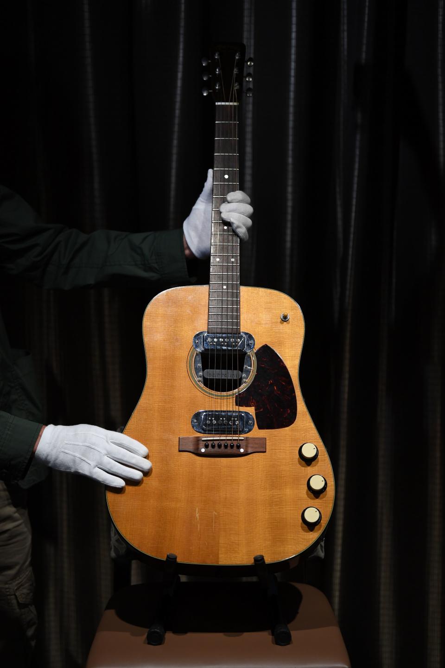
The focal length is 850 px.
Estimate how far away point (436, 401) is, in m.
1.965
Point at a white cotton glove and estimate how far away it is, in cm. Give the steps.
Location: (92, 453)
Endpoints: (39, 441), (150, 465)
Size in pixels = sqrt((150 - 39)**2 + (465 - 441)**2) = 114 px
Physical size ~ 20.7 cm
Depth = focal length * physical size / size in pixels = 850 * 20.7 / 114 = 154.3 cm
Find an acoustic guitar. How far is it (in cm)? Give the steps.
Location: (227, 405)
Endpoints: (223, 48), (227, 566)
Size in pixels = sqrt((227 - 223)**2 + (566 - 48)**2) = 518 px
Physical size ~ 94.0 cm
Depth = focal length * physical size / size in pixels = 850 * 94.0 / 518 = 154.2 cm
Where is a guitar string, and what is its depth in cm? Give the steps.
Location: (232, 251)
Endpoints: (232, 441), (235, 61)
Size in pixels = sqrt((235 - 232)**2 + (441 - 61)**2) = 380 px
Physical size ~ 74.0 cm
Depth = focal length * physical size / size in pixels = 850 * 74.0 / 380 = 165.5 cm
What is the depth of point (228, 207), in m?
1.624
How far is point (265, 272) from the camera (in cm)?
197.7
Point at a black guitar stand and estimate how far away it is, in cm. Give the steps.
Location: (263, 581)
Endpoints: (160, 601), (279, 602)
Size in pixels = sqrt((279 - 160)**2 + (602 - 601)**2) = 119 px
Physical size ~ 21.9 cm
Depth = focal length * physical size / size in pixels = 850 * 21.9 / 119 = 156.4 cm
